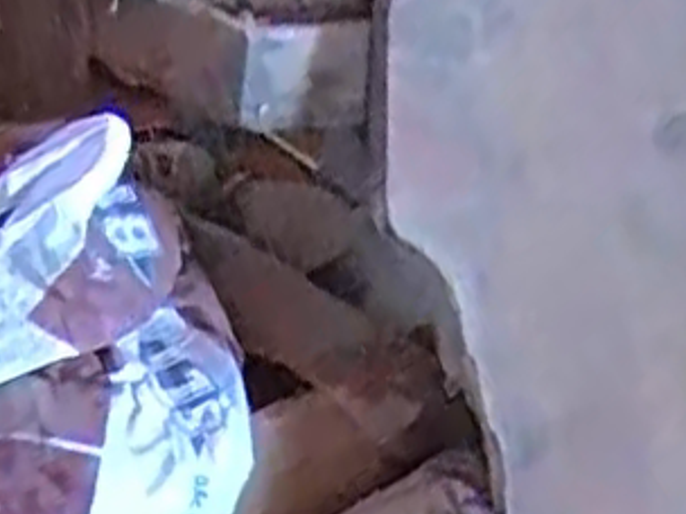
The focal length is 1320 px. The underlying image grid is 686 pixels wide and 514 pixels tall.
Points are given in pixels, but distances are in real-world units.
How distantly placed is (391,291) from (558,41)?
0.262 m

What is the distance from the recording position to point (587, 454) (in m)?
0.910

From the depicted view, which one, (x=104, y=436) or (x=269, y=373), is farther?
(x=269, y=373)

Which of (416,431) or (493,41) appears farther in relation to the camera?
(416,431)

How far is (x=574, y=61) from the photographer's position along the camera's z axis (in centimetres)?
87.9

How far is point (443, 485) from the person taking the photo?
101.1 centimetres

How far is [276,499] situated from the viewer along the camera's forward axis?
3.368 feet

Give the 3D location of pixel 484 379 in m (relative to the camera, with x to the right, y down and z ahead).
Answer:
(0.096, 0.084, 0.906)

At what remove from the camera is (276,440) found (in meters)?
1.020

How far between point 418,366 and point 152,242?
0.253m

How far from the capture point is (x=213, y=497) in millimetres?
869

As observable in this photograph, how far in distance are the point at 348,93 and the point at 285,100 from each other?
0.193 ft

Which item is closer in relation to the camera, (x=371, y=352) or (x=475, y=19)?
(x=475, y=19)

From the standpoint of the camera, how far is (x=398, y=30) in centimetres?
83.5

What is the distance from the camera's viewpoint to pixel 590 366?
35.91 inches

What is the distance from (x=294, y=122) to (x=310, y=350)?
218 millimetres

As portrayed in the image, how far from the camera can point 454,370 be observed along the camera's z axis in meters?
0.910

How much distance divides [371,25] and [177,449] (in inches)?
12.00

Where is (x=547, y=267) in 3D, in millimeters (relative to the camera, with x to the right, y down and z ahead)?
(138, 7, 904)

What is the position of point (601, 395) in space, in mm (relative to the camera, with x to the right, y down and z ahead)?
(177, 95, 912)

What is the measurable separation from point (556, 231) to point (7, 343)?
14.61 inches
